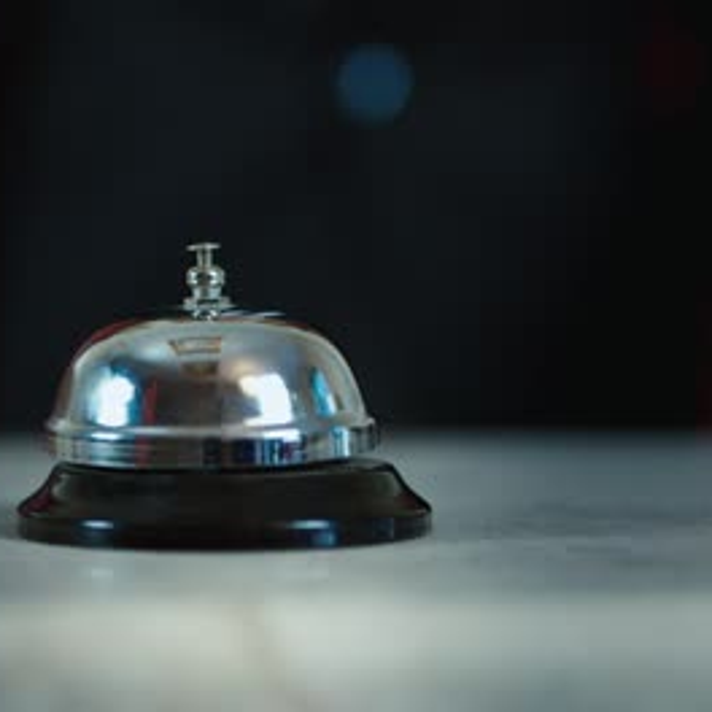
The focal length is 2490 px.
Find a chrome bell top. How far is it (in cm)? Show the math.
Position in the image: (209, 389)
Edges: (57, 392), (357, 389)
Span in the image = √((357 − 57)² + (392 − 389)²) = 300 px
Physical span ≈ 6.2 cm
Distance from the camera = focal length × physical span / span in the image = 2490 × 6.2 / 300 = 51.5 cm
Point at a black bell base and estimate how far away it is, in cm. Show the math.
Position in the image: (225, 508)
Edges: (20, 508), (430, 508)
Span in the image = 430 − 20 = 410 px
Physical span ≈ 8.4 cm
Distance from the camera = focal length × physical span / span in the image = 2490 × 8.4 / 410 = 51.0 cm
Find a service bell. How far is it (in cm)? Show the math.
Position in the image: (214, 438)
Edges: (47, 422), (430, 508)
Span in the image = √((430 − 47)² + (508 − 422)²) = 393 px
Physical span ≈ 8.1 cm
Distance from the camera = focal length × physical span / span in the image = 2490 × 8.1 / 393 = 51.3 cm
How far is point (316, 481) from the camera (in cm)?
51.4
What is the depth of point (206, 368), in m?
0.515
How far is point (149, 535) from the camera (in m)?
0.506
